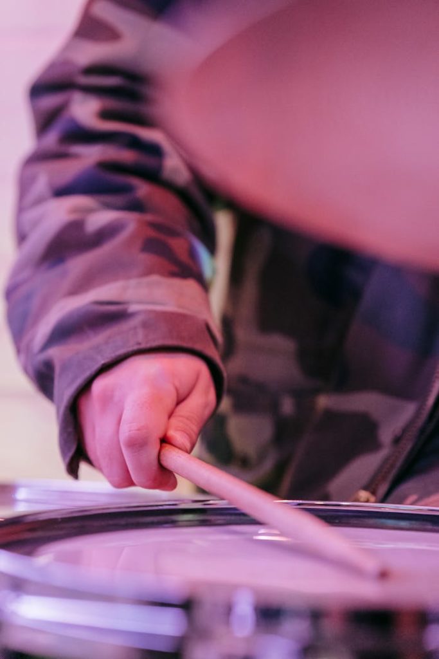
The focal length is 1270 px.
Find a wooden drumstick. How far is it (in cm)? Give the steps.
Position in the image: (272, 511)
Edge pixels: (161, 450), (384, 575)
Size in the image = √((384 − 161)² + (575 − 450)²) = 256 px
Real size ≈ 17.0 cm
Depth = focal length × real size / size in the image = 1270 × 17.0 / 256 = 84.3 cm
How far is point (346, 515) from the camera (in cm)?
95.5
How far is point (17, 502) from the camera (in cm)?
106.9
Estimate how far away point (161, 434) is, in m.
1.002
